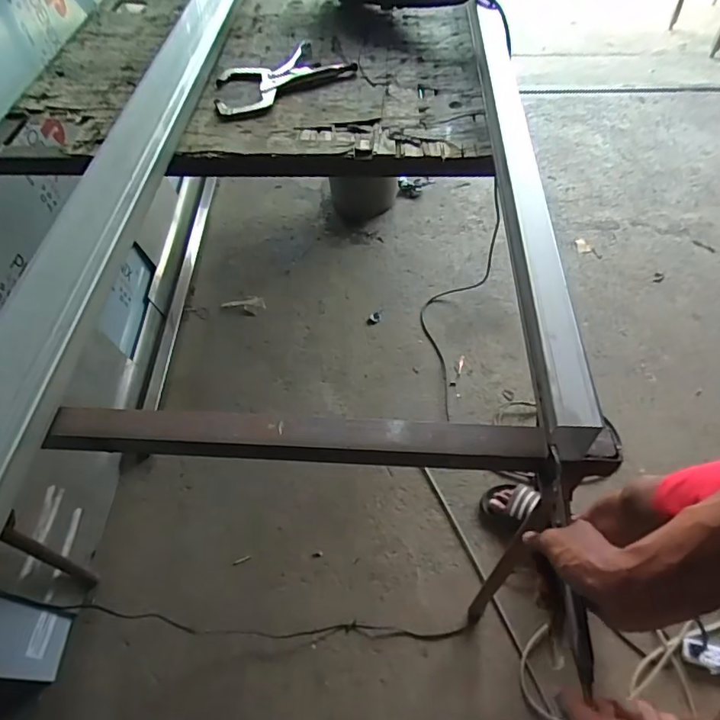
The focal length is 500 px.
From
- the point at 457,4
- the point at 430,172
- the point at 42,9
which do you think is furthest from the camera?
the point at 42,9

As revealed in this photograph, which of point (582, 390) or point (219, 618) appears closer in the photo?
point (582, 390)

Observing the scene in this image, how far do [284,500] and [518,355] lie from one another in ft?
2.710

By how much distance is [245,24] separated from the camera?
1101mm

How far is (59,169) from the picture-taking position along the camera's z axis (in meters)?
0.853

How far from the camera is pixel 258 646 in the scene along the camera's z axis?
3.658 feet

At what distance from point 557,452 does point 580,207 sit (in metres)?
1.701

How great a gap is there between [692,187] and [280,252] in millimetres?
1628

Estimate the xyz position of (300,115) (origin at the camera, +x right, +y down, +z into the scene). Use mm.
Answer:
(-104, -432, 884)

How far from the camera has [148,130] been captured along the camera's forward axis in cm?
88.2

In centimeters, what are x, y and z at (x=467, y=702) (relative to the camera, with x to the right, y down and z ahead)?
(22.8, 72.3, 105.5)

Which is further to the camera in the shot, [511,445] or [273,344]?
[273,344]

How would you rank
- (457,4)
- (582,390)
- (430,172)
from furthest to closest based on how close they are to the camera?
(457,4)
(430,172)
(582,390)

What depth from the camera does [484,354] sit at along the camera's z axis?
1.561m

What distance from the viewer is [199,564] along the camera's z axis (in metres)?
1.217

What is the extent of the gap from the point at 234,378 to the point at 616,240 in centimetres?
142.7

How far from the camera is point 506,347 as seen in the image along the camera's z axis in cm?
157.8

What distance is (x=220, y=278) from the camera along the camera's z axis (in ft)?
5.689

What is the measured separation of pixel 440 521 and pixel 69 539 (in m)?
0.871

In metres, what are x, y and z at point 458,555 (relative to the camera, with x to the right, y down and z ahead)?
(0.240, 0.479, 1.225)

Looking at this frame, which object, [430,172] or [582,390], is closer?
[582,390]

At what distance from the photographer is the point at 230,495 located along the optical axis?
131.9 centimetres

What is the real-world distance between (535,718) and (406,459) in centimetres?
86.6
